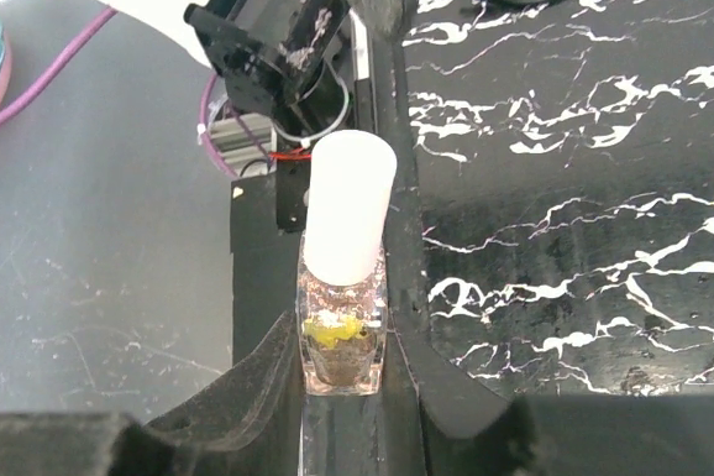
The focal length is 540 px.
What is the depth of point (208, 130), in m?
0.476
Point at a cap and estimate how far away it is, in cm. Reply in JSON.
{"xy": [353, 156], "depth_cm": 9.6}
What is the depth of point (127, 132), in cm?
50.9
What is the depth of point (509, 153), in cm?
38.1
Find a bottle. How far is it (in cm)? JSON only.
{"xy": [342, 294], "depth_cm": 11.7}
